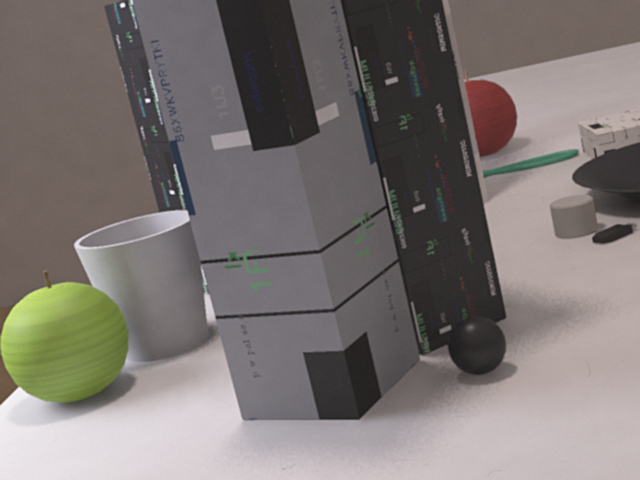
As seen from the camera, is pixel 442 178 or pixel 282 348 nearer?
pixel 282 348

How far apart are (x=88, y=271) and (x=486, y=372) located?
270 mm

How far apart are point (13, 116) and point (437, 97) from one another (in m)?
3.455

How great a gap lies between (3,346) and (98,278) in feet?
0.244

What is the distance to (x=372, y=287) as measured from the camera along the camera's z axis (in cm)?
57.5

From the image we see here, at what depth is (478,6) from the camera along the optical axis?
3712 millimetres

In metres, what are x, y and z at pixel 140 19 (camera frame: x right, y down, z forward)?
(-0.083, -0.102, 0.542)

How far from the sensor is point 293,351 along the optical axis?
1.836 ft

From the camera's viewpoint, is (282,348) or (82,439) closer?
(282,348)

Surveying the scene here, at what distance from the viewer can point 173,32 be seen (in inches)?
21.08

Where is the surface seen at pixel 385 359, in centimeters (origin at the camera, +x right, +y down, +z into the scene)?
(3.2, 5.9, 58.1)

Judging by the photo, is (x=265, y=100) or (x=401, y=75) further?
(x=401, y=75)

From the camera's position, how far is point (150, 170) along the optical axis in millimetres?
866

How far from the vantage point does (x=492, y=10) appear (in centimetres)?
371.3

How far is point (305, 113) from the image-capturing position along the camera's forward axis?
534mm

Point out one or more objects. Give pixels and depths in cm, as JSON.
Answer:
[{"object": "cylinder", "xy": [573, 216], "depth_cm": 76.6}, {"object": "cup", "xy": [151, 281], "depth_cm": 70.2}]

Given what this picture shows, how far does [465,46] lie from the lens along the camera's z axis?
374.4cm

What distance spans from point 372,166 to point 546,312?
136 mm
